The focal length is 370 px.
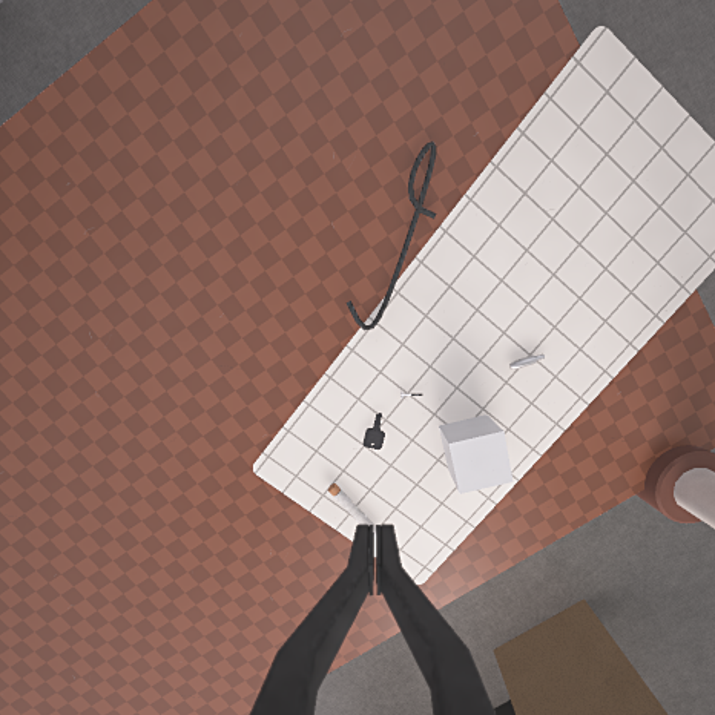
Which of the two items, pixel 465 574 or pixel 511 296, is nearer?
pixel 511 296

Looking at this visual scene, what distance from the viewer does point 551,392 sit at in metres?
0.397

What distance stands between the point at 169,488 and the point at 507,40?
0.580 meters

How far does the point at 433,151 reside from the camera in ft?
1.198

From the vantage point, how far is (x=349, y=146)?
374 millimetres

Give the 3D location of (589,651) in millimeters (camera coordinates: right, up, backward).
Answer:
(782, -990, -1122)

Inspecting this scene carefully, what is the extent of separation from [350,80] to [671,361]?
0.444m

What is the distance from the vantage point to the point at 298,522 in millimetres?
430

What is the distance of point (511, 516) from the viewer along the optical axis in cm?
41.8

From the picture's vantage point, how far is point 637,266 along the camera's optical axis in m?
0.375

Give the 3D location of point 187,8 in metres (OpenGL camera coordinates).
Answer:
(-0.152, 0.315, -0.366)

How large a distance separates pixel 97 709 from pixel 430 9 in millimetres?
893

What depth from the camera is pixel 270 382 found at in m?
0.409

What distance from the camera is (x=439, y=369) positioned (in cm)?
39.9

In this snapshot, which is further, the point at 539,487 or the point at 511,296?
the point at 539,487

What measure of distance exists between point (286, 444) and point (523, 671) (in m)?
1.440
